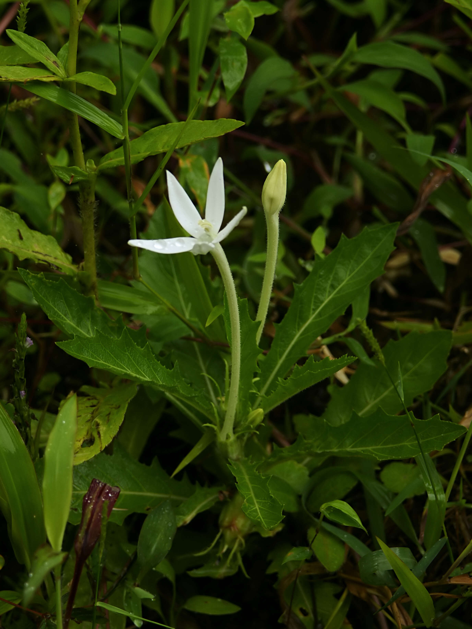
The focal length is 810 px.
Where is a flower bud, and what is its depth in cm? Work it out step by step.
Location: (275, 188)
Edges: (270, 214), (281, 159)
Size in pixels = √((281 − 270)² + (214 − 159)²) = 56 px
True size ≈ 2.4 cm
Distance from the camera = focal length × true size / size in pixels = 810 × 2.4 / 56 = 34.7 cm
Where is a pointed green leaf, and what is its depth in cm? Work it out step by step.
Location: (325, 298)
Edges: (260, 385), (393, 224)
Size in pixels = √((393 − 260)² + (385 − 224)²) = 209 px
True size ≈ 10.7 cm
Distance from the camera = focal length × true size / size in pixels = 810 × 10.7 / 209 = 41.5 cm
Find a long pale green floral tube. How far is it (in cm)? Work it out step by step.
Location: (234, 341)
Edges: (217, 243), (232, 435)
Size in pixels = √((232 − 217)² + (435 − 243)²) = 193 px
True size ≈ 8.4 cm
Distance from the camera = focal length × true size / size in pixels = 810 × 8.4 / 193 = 35.3 cm
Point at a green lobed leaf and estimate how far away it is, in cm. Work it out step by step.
Location: (374, 436)
Edges: (272, 455), (463, 431)
Size in pixels = √((463 − 272)² + (455 − 431)²) = 193 px
True size ≈ 9.0 cm
Distance from the camera = focal length × true size / size in pixels = 810 × 9.0 / 193 = 37.8 cm
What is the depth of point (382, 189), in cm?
55.4
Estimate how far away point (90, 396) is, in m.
0.400
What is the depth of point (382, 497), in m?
0.409
